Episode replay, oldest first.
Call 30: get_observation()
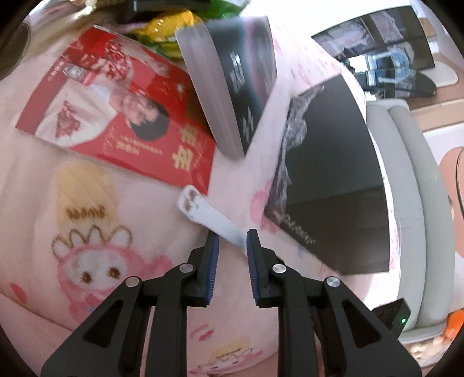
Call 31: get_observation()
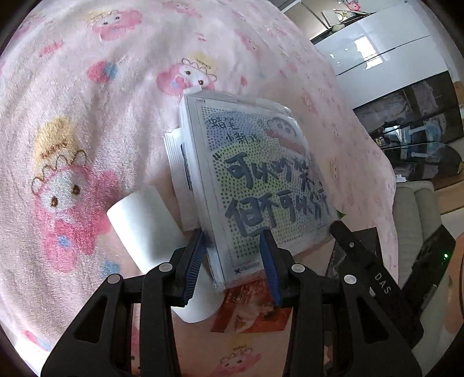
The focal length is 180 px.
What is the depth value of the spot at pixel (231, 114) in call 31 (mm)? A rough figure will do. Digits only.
161
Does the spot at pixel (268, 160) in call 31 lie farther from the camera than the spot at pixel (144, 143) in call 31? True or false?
True.
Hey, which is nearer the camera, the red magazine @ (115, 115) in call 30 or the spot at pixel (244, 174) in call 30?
red magazine @ (115, 115) in call 30
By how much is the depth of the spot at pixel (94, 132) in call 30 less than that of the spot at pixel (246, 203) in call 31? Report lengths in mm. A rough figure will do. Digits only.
56
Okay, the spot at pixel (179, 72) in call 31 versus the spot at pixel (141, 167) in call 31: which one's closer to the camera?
spot at pixel (141, 167) in call 31
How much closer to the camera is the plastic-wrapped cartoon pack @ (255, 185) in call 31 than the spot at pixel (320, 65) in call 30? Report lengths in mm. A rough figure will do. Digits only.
495
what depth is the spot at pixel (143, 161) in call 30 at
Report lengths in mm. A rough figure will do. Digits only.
105
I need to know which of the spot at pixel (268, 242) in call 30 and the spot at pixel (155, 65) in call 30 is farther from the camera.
spot at pixel (268, 242) in call 30
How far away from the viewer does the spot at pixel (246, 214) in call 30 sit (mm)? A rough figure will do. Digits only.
156
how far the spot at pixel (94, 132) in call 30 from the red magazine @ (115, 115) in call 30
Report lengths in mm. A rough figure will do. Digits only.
19
